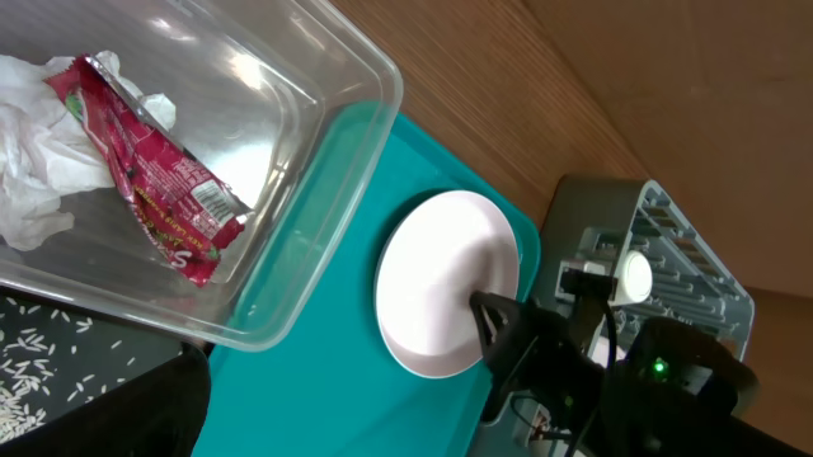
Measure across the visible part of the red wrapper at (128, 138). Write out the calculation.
Physical size ≈ 12.8 cm
Edges: (70, 67), (219, 250)
Size in pixels = sqrt((219 - 70)^2 + (250 - 67)^2) = 236 px
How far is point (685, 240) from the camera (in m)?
0.566
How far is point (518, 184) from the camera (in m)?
0.482
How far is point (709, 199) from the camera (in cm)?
65.4
